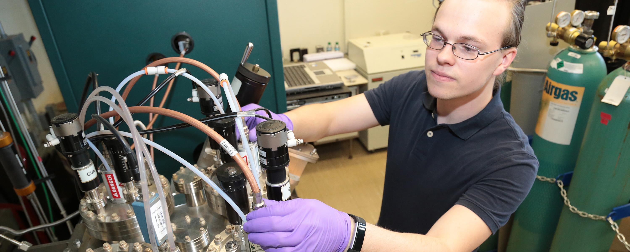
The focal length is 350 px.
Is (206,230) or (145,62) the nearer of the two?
(206,230)

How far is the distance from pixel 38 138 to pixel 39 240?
1.38 feet

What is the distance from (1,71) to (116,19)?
412mm

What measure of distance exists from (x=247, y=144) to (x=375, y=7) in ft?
8.82

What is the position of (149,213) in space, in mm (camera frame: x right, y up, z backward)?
(-279, -148, -581)

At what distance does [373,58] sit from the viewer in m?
2.60

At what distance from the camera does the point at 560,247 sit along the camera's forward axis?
155 centimetres

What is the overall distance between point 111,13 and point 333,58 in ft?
6.73

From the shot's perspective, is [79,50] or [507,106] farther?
[507,106]

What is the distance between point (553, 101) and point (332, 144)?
6.30 feet

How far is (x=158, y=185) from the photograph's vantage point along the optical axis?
57cm

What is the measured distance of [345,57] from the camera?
306cm

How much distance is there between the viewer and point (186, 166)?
23.4 inches

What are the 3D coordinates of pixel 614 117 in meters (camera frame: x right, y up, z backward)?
(1.09, 0.03, -1.26)

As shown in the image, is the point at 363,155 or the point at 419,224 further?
the point at 363,155

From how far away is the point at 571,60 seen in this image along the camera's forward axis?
1.41 m

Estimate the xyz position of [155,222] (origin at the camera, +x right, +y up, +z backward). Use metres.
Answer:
(-0.28, -0.17, -0.60)

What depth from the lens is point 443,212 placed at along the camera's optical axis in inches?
40.9

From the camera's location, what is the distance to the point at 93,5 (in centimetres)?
111

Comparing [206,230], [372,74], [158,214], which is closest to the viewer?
[158,214]

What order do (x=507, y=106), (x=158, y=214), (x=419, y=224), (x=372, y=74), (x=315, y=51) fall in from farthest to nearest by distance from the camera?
(x=315, y=51), (x=372, y=74), (x=507, y=106), (x=419, y=224), (x=158, y=214)

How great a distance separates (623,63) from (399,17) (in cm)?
167

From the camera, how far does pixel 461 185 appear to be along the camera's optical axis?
0.98 meters
